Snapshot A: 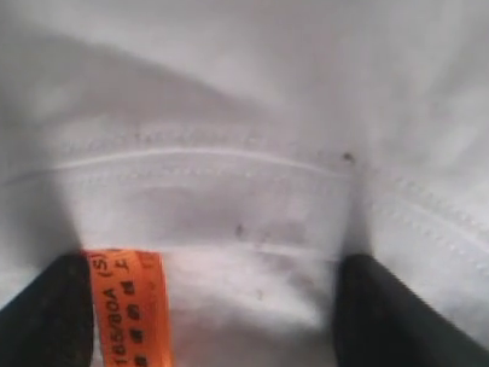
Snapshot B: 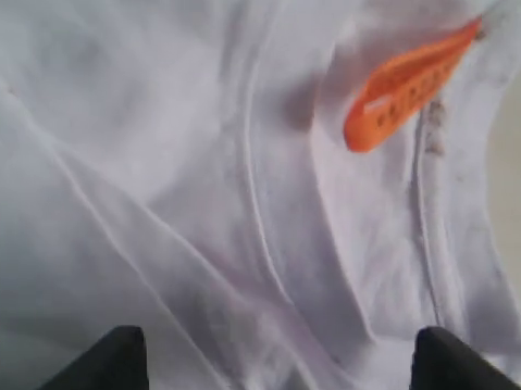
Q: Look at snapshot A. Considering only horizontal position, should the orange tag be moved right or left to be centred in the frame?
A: right
